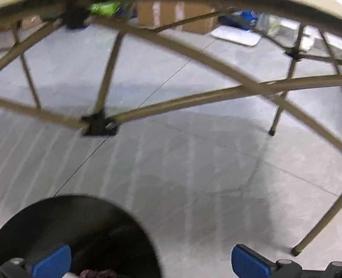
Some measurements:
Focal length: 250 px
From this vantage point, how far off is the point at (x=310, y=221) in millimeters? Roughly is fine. 559 millimeters.
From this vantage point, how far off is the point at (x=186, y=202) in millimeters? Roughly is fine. 593 millimeters.
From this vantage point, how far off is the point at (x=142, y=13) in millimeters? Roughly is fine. 1639 millimeters.
